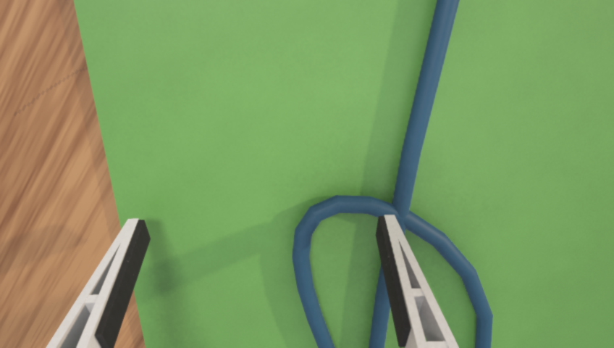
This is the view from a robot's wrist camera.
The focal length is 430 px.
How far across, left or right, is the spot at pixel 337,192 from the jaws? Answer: Right: 0.025 m.
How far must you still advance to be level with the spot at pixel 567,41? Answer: 0.035 m.
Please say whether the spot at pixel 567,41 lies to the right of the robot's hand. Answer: Yes.
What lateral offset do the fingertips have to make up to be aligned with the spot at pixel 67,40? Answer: Left: 0.054 m.
